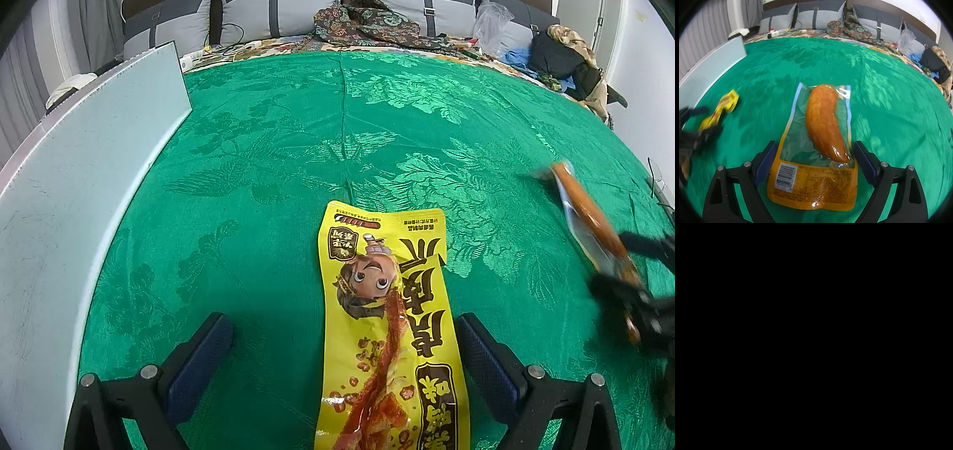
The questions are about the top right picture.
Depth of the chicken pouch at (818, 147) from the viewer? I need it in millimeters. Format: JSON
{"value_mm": 113}
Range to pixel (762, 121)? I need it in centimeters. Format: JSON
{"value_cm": 14.1}
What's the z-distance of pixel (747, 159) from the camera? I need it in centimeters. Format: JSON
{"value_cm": 10.6}
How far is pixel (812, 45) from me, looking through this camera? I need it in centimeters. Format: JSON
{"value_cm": 33.1}
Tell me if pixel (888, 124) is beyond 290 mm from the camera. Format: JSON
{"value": false}
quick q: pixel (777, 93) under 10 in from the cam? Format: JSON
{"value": true}
